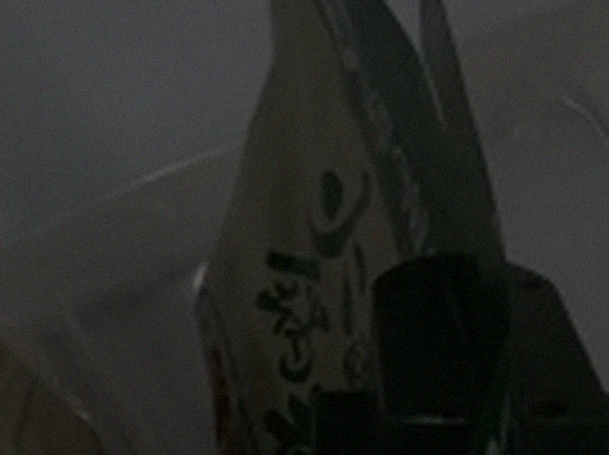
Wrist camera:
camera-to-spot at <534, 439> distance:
7.6 cm
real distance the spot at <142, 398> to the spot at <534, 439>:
19.9 cm
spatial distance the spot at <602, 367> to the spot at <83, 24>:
18.4 cm
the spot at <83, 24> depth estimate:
29.3 cm
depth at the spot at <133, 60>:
29.3 cm
